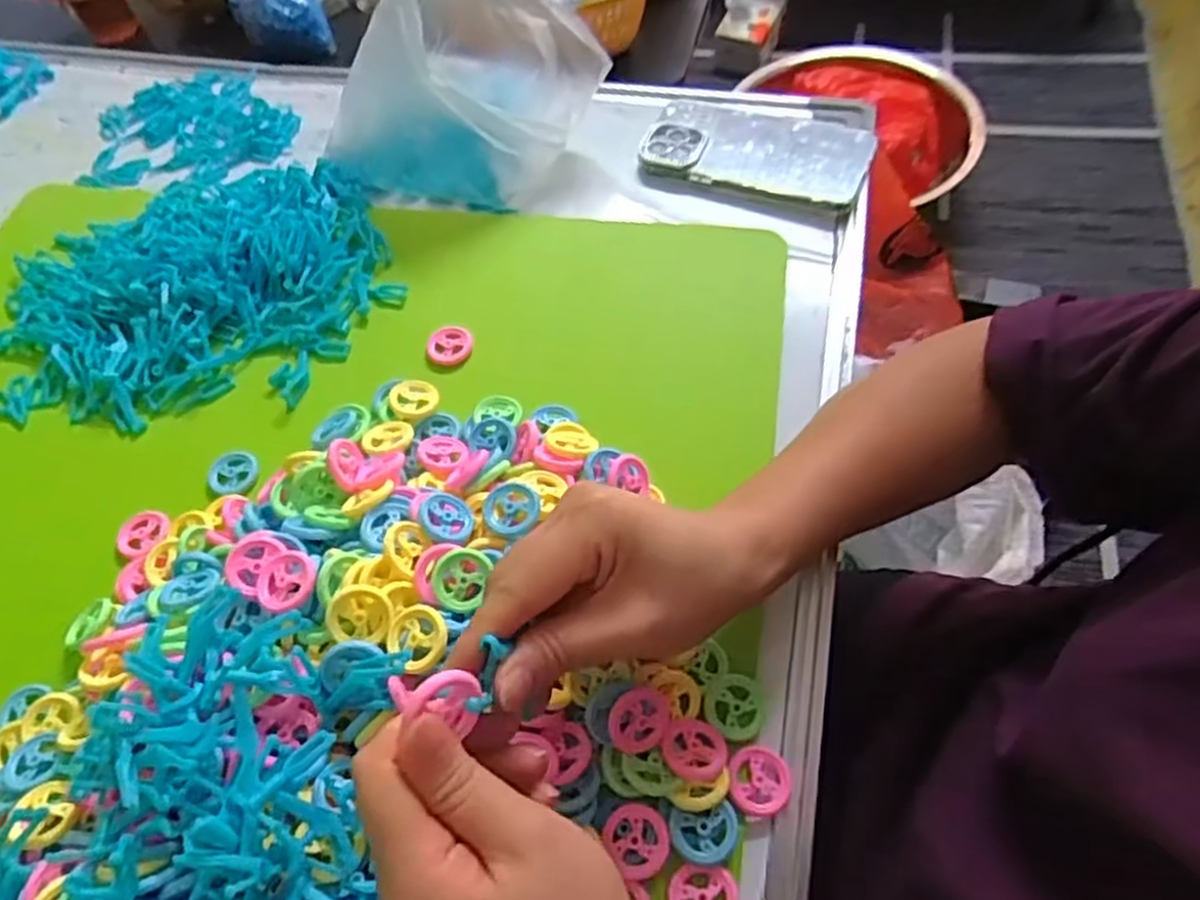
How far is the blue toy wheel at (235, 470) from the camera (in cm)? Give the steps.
Edges: (207, 474), (258, 474)
Real size ~ 3.2 cm
Apparent size = 258 - 207 = 51 px
Focal length ~ 780 px
Distance from the camera = focal length * real size / apparent size = 780 * 3.2 / 51 = 48.9 cm
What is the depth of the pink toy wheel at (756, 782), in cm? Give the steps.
Edges: (758, 744), (758, 819)
Real size ~ 3.4 cm
Apparent size = 819 - 744 = 75 px
Distance from the camera = focal length * real size / apparent size = 780 * 3.4 / 75 = 35.4 cm
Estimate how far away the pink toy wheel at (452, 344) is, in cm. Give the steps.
Edges: (425, 346), (473, 346)
Real size ~ 3.2 cm
Apparent size = 473 - 425 = 48 px
Distance from the camera = focal length * real size / apparent size = 780 * 3.2 / 48 = 52.0 cm
